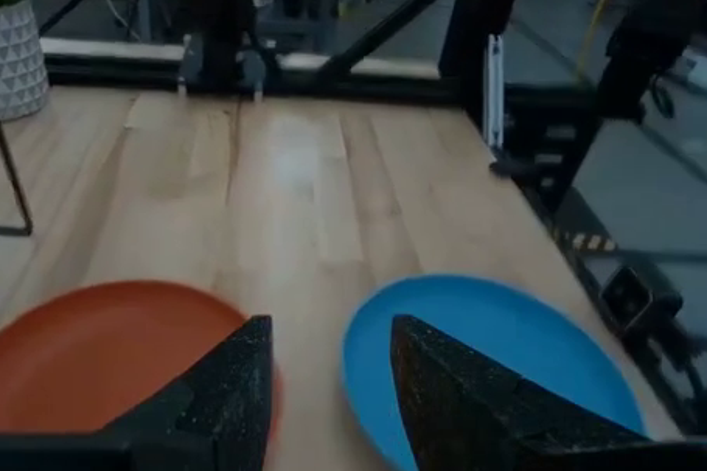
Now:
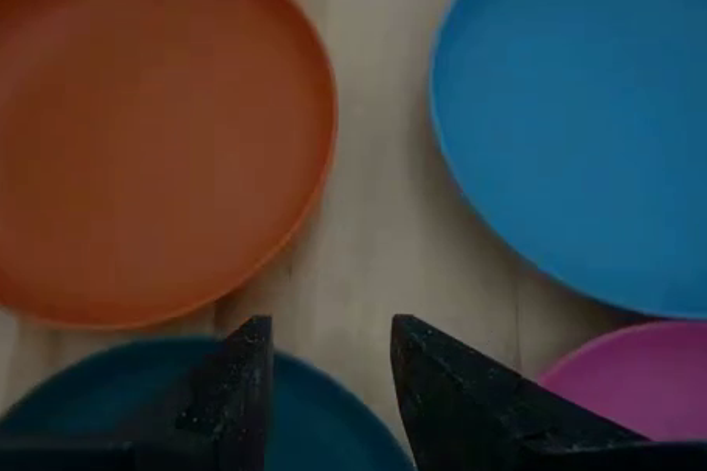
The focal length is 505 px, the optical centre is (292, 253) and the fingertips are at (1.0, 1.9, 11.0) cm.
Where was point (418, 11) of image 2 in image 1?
[330, 320]
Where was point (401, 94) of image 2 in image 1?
[322, 376]
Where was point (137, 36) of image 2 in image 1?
[138, 334]
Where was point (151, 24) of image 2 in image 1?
[149, 326]
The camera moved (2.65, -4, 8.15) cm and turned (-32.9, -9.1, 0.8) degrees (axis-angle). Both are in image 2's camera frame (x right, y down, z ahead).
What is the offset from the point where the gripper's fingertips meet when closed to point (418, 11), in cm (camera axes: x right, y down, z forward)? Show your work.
Same point in image 1: (330, 320)
Lens distortion: small
Corrected for the turn = (330, 320) rotated by (32.9, 9.1, -0.8) degrees = (421, 9)
Parallax in x = 421 - 418 = 3 px, too small to triangulate
Depth by eye ~ 27.7 cm
Right of the camera ~ 7.0 cm
Down from the camera ~ -13.4 cm
From the fingertips = (right, down, depth) - fingertips = (7.0, -13.4, 27.7) - (1.0, 1.9, 11.0) = (6.0, -15.3, 16.7) cm
Between the fingers? no
